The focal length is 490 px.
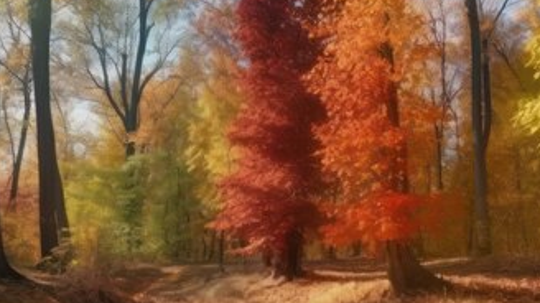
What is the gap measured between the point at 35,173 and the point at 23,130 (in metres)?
13.2

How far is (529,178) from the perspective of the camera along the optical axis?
23885 millimetres

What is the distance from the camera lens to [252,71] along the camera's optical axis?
572 inches

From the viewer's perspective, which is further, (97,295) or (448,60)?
(448,60)

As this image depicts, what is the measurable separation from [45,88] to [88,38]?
16.1 meters

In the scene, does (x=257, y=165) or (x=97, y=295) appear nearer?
(x=97, y=295)

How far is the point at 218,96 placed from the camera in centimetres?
2139

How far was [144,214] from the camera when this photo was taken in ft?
83.4

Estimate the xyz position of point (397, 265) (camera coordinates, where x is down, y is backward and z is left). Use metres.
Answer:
(2.39, -9.95, -2.67)

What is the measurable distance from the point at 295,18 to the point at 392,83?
214 inches

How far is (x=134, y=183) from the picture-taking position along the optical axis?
25.5 meters

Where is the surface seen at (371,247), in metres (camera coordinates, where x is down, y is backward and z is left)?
(1.90, -9.48, -2.01)

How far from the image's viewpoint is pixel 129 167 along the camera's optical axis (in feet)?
82.6

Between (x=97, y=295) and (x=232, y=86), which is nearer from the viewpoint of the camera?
(x=97, y=295)

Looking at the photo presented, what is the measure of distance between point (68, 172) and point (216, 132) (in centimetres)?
1519

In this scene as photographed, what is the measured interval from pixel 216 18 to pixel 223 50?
1.30 meters

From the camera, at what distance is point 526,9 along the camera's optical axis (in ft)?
65.2

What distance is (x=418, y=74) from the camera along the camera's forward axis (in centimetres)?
974

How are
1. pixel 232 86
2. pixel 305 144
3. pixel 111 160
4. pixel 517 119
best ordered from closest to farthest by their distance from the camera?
pixel 517 119
pixel 305 144
pixel 232 86
pixel 111 160

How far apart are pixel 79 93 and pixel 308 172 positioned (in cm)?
2363

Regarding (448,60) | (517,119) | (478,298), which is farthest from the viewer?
(448,60)

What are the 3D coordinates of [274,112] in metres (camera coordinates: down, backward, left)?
(-1.06, -13.77, -0.14)

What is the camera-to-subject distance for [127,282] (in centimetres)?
1752
